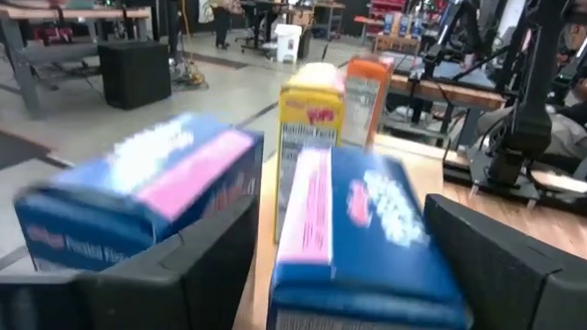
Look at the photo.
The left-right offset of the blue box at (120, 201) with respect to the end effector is 0.059 meters to the left.
